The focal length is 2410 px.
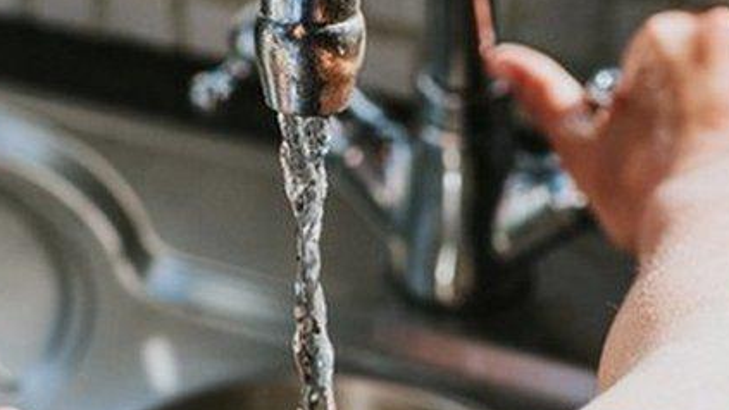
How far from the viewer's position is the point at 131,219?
1121 mm

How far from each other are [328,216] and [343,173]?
95mm

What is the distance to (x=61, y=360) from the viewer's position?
3.48 feet

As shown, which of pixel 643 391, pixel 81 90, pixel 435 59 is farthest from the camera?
pixel 81 90

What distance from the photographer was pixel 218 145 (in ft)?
3.79

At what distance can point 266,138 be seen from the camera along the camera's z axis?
1.16 meters

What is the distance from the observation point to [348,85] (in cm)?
73

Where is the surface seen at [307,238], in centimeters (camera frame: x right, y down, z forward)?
(-2, 1, 80)

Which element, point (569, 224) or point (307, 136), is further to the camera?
point (569, 224)

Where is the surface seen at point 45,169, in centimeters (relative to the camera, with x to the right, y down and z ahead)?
(-15, -2, 115)

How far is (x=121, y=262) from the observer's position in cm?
110

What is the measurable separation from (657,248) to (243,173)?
0.36 m

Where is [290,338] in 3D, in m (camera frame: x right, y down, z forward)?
(-0.03, 0.06, 1.05)

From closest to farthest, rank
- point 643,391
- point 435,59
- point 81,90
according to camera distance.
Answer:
point 643,391, point 435,59, point 81,90

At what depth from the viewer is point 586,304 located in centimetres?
105

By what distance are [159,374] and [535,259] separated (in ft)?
0.55

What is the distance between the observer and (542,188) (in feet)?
3.30

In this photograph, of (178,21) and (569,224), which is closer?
(569,224)

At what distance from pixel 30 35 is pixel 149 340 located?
0.76 ft

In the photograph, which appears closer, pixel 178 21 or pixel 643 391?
pixel 643 391

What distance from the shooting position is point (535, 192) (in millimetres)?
1006

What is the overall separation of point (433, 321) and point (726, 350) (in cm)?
33

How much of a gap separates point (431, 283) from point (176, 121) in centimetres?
19
